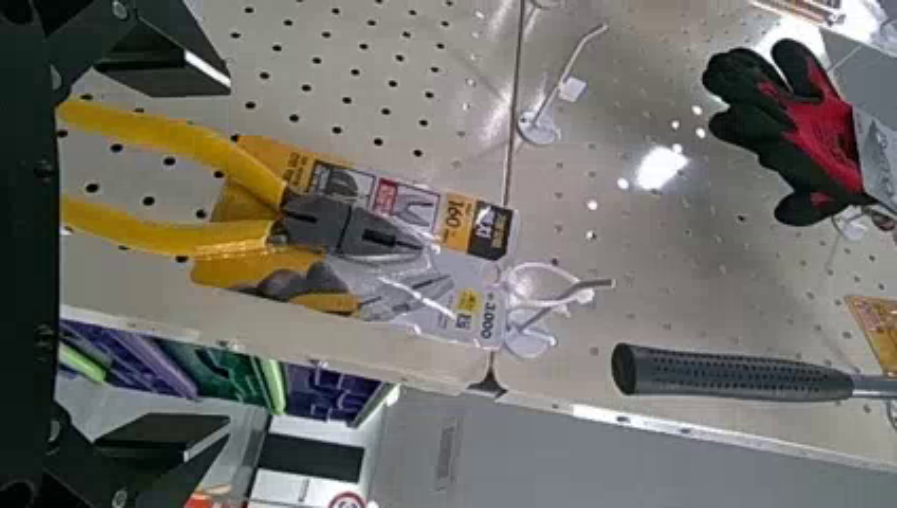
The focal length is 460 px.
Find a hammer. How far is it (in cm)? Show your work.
Pixel: (741, 375)
Edges: (753, 398), (755, 356)
Apparent span = √((755 - 753)² + (398 - 356)²) = 42 px
Actual span ≈ 2.2 cm
Distance = focal length · actual span / apparent span = 460 · 2.2 / 42 = 24.1 cm
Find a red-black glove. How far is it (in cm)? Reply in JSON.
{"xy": [794, 117], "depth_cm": 31.4}
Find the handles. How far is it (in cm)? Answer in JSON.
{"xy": [212, 250], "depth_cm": 17.9}
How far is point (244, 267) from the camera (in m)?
0.184
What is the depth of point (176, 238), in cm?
17.3
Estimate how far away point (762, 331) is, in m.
0.346
